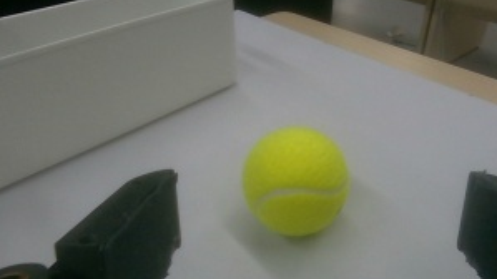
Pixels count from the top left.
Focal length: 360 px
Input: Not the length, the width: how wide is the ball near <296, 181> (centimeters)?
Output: Roughly 6.3 centimeters.
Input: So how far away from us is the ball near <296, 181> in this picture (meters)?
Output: 0.199 meters.
